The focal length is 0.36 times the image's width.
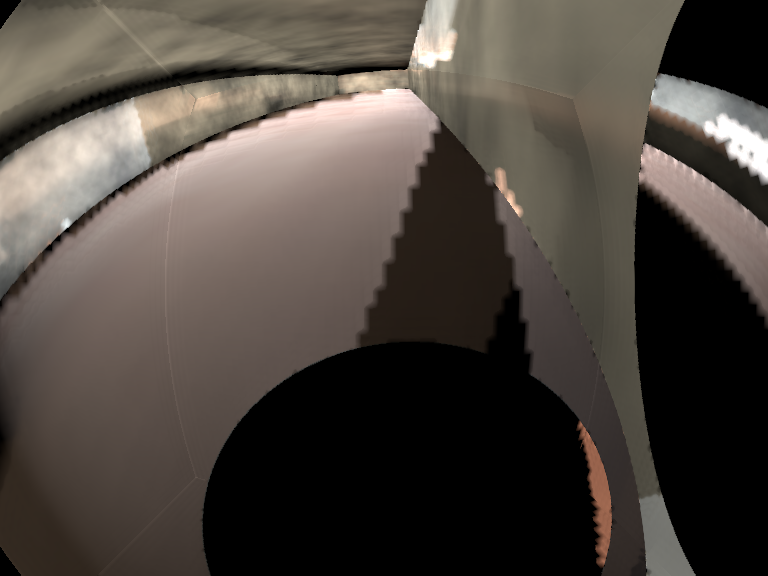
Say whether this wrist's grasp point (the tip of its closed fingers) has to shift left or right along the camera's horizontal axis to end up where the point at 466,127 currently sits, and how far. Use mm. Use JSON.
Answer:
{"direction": "right", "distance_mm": 17}

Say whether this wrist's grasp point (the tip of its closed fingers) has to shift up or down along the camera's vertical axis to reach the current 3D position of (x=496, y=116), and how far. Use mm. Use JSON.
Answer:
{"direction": "up", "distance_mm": 16}

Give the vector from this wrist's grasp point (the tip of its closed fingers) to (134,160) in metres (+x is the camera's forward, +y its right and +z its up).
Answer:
(0.005, -0.192, 0.086)

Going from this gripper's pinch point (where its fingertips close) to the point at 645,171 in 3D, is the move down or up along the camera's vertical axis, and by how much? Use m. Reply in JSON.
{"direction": "up", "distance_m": 0.028}

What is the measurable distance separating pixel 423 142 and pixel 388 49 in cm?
30.6

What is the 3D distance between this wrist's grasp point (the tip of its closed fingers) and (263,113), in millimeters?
353

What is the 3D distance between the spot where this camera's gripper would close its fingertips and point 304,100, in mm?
522

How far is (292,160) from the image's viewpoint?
0.062 meters

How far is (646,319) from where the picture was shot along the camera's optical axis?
18mm

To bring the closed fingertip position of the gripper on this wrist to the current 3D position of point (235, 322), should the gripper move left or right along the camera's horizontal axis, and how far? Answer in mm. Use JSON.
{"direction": "left", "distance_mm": 16}

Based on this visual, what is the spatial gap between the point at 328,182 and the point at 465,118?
0.124 feet

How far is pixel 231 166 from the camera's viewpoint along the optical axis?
71mm

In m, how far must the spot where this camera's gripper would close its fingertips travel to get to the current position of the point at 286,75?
0.465

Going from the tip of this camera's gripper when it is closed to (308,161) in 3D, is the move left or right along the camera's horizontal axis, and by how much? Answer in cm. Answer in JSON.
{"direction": "left", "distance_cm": 2.1}

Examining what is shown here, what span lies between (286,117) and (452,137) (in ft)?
0.602

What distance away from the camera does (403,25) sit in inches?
5.26

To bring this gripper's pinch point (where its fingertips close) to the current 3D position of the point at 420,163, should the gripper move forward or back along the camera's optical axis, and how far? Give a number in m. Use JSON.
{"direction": "back", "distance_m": 0.080}

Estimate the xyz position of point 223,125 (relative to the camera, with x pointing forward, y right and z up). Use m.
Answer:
(0.240, -0.180, 0.183)

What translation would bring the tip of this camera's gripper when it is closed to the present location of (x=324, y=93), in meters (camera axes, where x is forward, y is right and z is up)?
(0.448, -0.154, 0.483)

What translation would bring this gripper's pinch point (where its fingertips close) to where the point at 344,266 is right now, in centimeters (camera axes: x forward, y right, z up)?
(-10.4, -0.7, -0.9)
